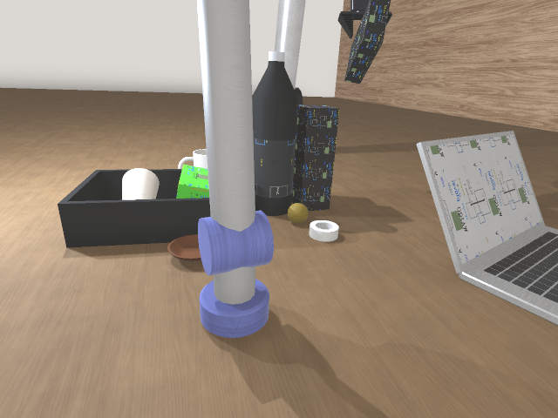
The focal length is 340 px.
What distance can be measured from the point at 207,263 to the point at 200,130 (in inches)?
58.16

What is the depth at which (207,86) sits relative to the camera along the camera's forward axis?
31.3 cm

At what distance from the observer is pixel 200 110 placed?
2642 mm

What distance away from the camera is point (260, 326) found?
0.38 metres

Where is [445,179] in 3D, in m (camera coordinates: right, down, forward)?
(0.258, -0.045, 0.527)

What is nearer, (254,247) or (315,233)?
(254,247)

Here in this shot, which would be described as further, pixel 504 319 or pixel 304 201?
pixel 304 201

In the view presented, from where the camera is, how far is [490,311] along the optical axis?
17.15 inches

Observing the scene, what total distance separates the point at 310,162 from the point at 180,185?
0.27m

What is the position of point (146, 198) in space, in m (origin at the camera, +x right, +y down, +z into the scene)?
(-0.232, -0.019, 0.593)

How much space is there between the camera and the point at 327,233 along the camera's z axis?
59.6cm

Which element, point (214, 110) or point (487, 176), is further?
point (487, 176)

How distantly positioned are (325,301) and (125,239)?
1.115ft

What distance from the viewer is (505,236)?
0.59 meters

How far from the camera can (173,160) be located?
1105 mm

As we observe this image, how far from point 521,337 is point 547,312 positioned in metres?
0.06

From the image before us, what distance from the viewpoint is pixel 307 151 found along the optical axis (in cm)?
68.6
